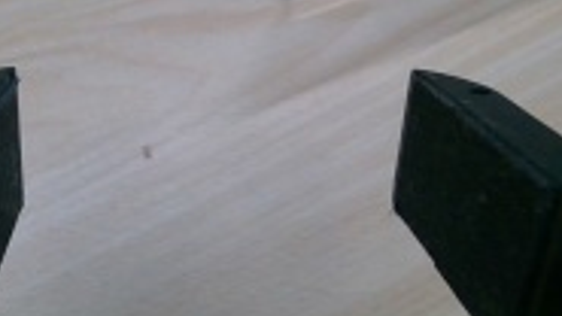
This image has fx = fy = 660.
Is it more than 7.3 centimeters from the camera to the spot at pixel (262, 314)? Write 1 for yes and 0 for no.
1
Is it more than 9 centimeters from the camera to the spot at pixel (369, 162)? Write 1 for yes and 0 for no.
1
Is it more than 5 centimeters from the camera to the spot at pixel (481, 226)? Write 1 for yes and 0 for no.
1
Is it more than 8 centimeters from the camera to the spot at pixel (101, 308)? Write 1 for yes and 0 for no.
1
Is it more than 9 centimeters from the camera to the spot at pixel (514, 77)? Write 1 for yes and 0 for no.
1
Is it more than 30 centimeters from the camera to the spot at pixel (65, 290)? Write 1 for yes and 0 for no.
0
